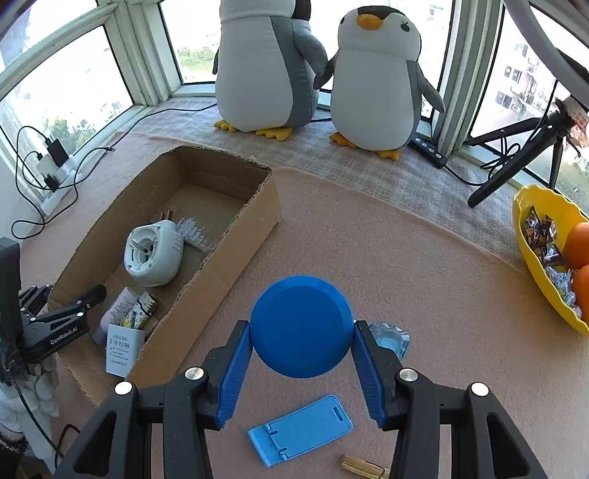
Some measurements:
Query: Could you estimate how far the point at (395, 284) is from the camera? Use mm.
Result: 217 mm.
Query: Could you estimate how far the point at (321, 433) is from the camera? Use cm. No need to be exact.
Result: 15 cm.
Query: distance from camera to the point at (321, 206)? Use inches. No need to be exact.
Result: 11 in.
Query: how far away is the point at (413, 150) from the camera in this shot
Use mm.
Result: 335 mm.
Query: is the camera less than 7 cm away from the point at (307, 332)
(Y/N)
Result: N.
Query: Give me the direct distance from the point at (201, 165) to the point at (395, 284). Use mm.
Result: 257 mm.
